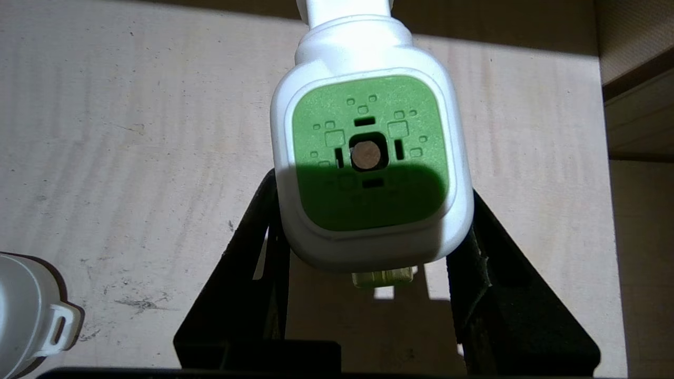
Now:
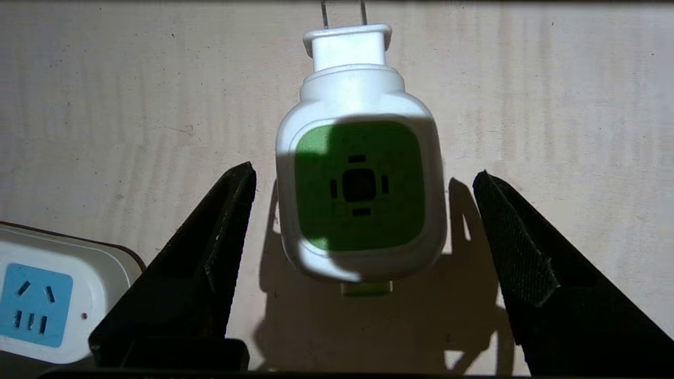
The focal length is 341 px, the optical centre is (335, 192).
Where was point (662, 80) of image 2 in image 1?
[577, 113]
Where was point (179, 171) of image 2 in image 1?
[122, 172]
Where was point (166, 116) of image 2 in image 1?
[114, 112]
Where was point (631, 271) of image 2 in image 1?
[573, 278]
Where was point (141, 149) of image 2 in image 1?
[78, 147]
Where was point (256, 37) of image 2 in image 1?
[222, 44]
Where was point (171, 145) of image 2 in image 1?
[116, 144]
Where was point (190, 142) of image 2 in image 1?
[139, 141]
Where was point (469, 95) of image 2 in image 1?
hidden
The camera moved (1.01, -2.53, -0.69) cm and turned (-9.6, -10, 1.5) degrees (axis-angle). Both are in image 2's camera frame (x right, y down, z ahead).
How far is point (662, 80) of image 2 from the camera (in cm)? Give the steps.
Match in image 1: (577, 113)
Lens distortion: too large to triangulate
Depth by eye ≈ 16.5 cm
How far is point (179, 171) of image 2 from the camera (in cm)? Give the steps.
Match in image 1: (122, 172)
Lens distortion: small
Corrected for the turn = (122, 172) rotated by (9.6, 10, -1.5) degrees = (193, 122)
Shift in y = 122 − 171 = -49 px
Pixels from centre = 122 − 192 = -70 px
Depth = (focal length × move down − pixels from centre × move ahead) ÷ shift = (341 × (-2.53) − (-70) × (-0.69)) ÷ (-49) = (-862.73 − 48.3) ÷ (-49) = -911.03 ÷ (-49) = 18.6 cm
